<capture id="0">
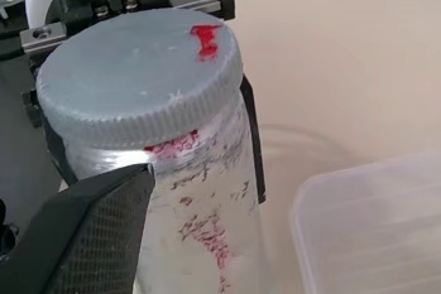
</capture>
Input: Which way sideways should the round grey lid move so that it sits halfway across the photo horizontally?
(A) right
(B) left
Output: (A)
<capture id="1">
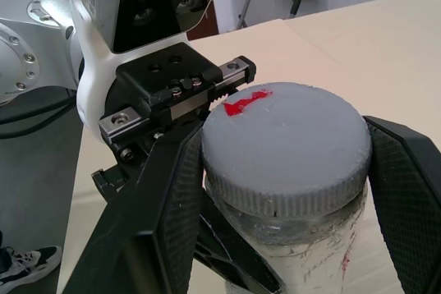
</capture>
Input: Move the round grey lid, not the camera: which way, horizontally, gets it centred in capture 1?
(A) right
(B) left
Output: (B)
